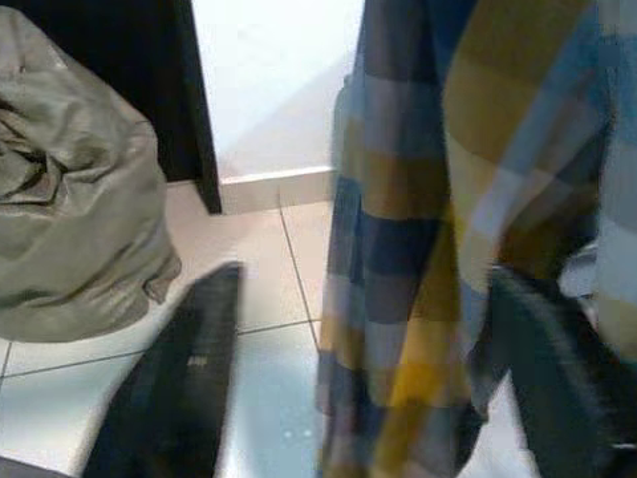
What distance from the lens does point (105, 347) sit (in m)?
1.027

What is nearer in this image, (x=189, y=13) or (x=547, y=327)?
(x=547, y=327)

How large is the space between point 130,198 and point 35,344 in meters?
0.365

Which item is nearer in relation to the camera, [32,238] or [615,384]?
[615,384]

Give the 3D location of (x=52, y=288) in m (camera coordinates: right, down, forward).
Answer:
(-0.461, 0.084, 0.938)

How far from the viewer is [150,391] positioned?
0.253 feet

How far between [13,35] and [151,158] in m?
0.272

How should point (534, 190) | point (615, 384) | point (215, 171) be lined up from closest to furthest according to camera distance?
point (615, 384)
point (534, 190)
point (215, 171)

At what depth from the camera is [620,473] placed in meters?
0.071

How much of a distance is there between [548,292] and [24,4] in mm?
1020

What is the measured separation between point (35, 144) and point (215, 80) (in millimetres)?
362

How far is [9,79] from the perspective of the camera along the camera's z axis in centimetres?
76.4

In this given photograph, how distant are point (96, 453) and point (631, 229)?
9.7 centimetres

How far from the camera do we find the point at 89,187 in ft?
2.779

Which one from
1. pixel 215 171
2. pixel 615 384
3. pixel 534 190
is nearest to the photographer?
pixel 615 384

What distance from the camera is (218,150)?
3.769 ft

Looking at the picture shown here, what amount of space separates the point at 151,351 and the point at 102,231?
882 mm

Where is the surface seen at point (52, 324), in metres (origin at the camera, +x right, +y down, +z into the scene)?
(-0.485, 0.154, 0.991)

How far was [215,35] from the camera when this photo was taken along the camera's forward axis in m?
0.962

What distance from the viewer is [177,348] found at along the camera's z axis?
0.275ft

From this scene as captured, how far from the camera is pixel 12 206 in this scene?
2.802 ft

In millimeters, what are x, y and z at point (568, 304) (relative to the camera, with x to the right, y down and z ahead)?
(43, 11, 92)

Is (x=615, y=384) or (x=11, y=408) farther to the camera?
(x=11, y=408)
